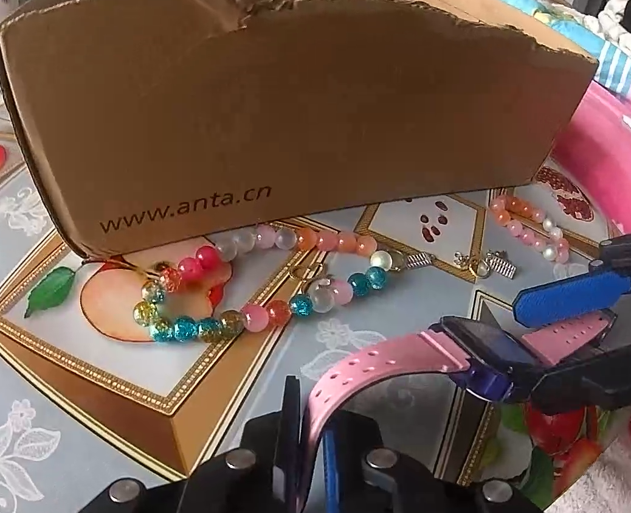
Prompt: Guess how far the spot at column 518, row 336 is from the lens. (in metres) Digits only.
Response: 0.162

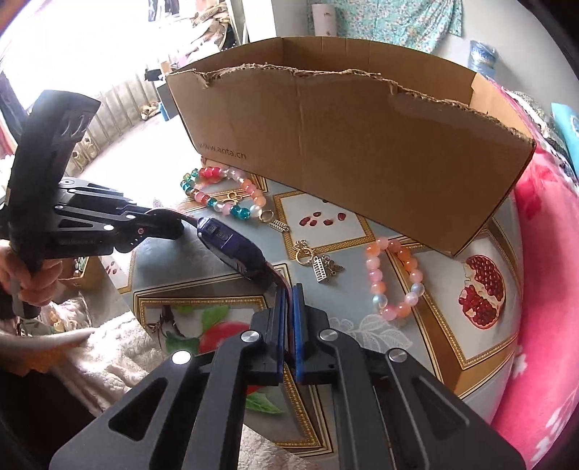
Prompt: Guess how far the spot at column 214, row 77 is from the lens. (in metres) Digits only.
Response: 0.133

